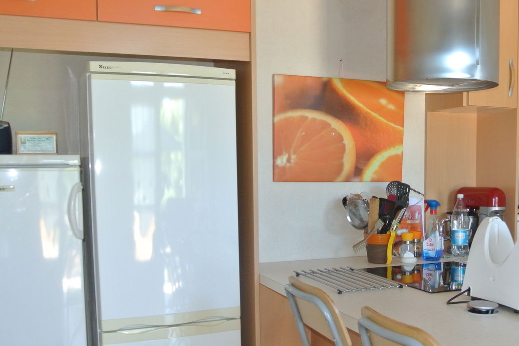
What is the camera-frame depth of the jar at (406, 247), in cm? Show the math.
Opposite edges: (405, 232), (408, 263)
Actual size across the view ≈ 15.2 cm
Apparent size = sqrt((408 - 405)^2 + (263 - 232)^2) = 31 px
Focal length ≈ 600 px
Depth = focal length * actual size / apparent size = 600 * 15.2 / 31 = 294.2 cm
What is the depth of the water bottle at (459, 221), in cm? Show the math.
Opposite edges: (460, 193), (460, 256)
Actual size across the view ≈ 32.2 cm
Apparent size = 256 - 193 = 63 px
Depth = focal length * actual size / apparent size = 600 * 32.2 / 63 = 306.7 cm
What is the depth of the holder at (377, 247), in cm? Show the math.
Opposite edges: (378, 233), (378, 264)
Actual size across the view ≈ 14.4 cm
Apparent size = 264 - 233 = 31 px
Depth = focal length * actual size / apparent size = 600 * 14.4 / 31 = 278.7 cm
